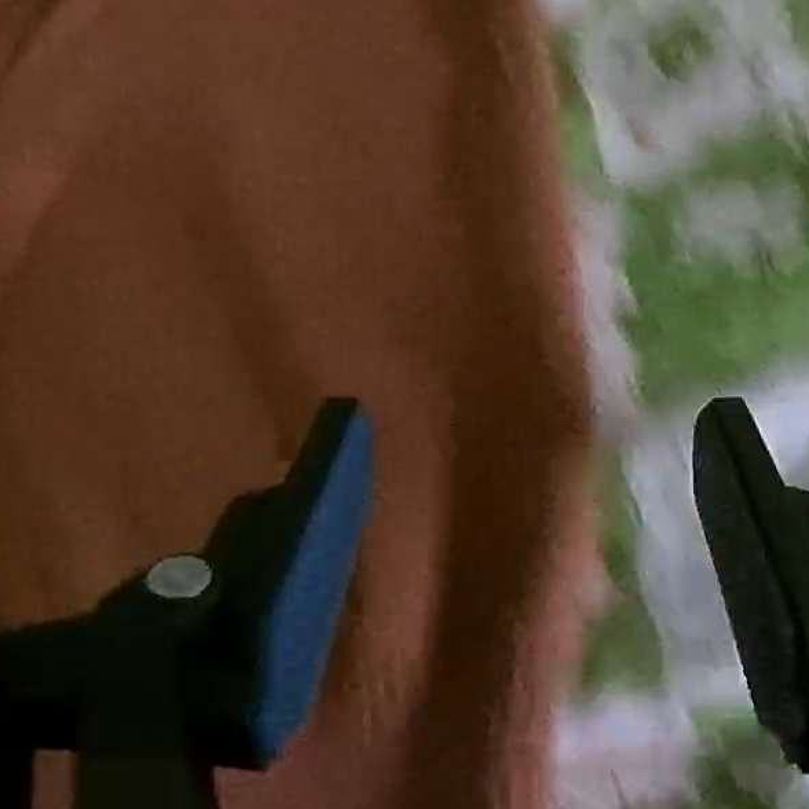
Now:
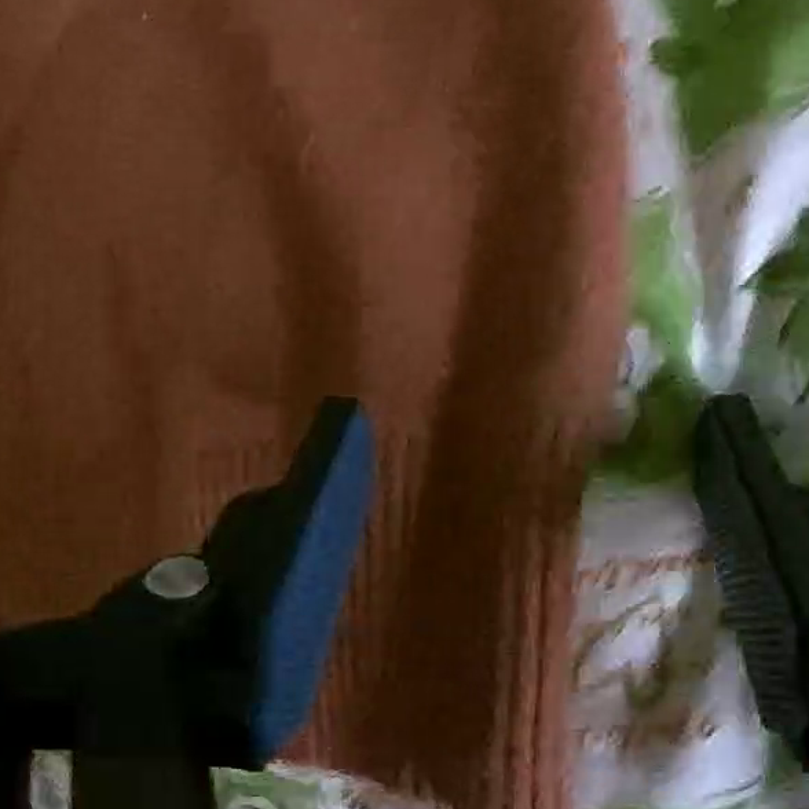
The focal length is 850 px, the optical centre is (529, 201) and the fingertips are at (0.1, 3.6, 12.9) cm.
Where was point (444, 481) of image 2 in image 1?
[439, 687]
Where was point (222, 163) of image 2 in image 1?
[204, 360]
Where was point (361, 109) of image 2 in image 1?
[340, 331]
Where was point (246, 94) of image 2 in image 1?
[227, 296]
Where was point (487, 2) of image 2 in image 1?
[460, 245]
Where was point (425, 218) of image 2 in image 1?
[405, 448]
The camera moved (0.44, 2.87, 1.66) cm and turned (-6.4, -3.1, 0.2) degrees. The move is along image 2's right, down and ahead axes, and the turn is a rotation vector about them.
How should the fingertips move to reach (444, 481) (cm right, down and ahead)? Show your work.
Match in image 1: (439, 687)
Lens distortion: too large to triangulate
Depth by eye ~ 12.6 cm
Right of the camera ~ -1.3 cm
Down from the camera ~ 4.3 cm
From the fingertips = (right, down, depth) - fingertips = (-1.3, 4.3, 12.6) - (0.1, 3.6, 12.9) = (-1.4, 0.7, -0.3) cm
Between the fingers? yes
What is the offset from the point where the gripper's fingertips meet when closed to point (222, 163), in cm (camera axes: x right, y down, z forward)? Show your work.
Match in image 1: (204, 360)
Lens distortion: too large to triangulate
Depth by eye ~ 17.0 cm
Right of the camera ~ -6.5 cm
Down from the camera ~ -0.8 cm
From the fingertips = (right, down, depth) - fingertips = (-6.5, -0.8, 17.0) - (0.1, 3.6, 12.9) = (-6.6, -4.4, 4.1) cm
Between the fingers? no
